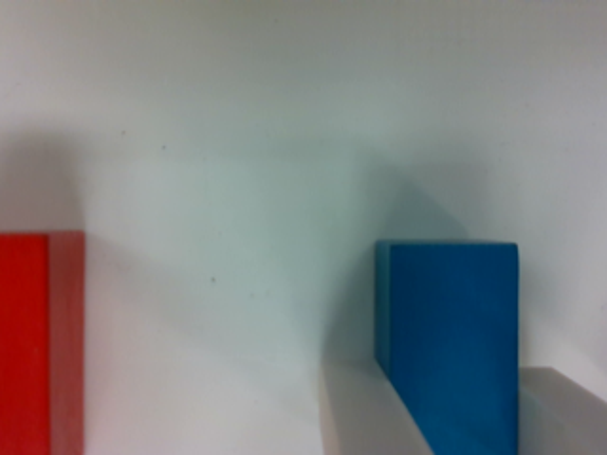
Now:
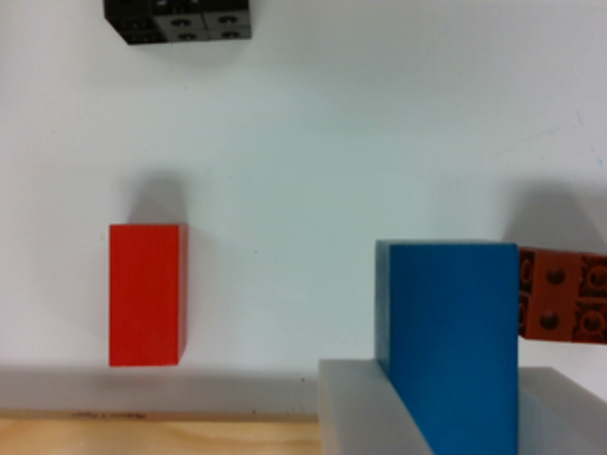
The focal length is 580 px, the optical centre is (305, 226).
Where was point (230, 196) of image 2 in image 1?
[163, 180]
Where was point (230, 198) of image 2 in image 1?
[163, 183]
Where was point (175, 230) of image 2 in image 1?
[42, 243]
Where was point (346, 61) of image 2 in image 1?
out of view
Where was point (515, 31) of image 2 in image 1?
out of view
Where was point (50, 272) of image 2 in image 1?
out of view
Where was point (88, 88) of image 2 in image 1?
out of view
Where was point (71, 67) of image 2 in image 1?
out of view
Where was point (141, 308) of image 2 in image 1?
out of view
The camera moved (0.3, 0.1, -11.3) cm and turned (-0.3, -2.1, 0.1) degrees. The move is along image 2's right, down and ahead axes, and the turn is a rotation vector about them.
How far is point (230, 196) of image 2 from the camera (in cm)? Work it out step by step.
In image 1: (163, 180)
Lens distortion: small
Corrected for the turn = (163, 180) rotated by (0.3, 2.1, -0.1) degrees = (185, 178)
Parallax in x = 185 - 230 = -45 px
Pixels from centre = 185 - 305 = -120 px
Depth = (focal length · move right - pixels from centre · move ahead) / parallax = (580 · 0.3 - (-120) · (-11.3)) / (-45) = (174 - 1356) / (-45) = -1182 / (-45) = 26.3 cm
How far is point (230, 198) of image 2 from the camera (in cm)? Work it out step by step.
In image 1: (163, 183)
Lens distortion: small
Corrected for the turn = (163, 183) rotated by (0.3, 2.1, -0.1) degrees = (185, 181)
Parallax in x = 185 - 230 = -45 px
Pixels from centre = 185 - 305 = -120 px
Depth = (focal length · move right - pixels from centre · move ahead) / parallax = (580 · 0.3 - (-120) · (-11.3)) / (-45) = (174 - 1356) / (-45) = -1182 / (-45) = 26.3 cm
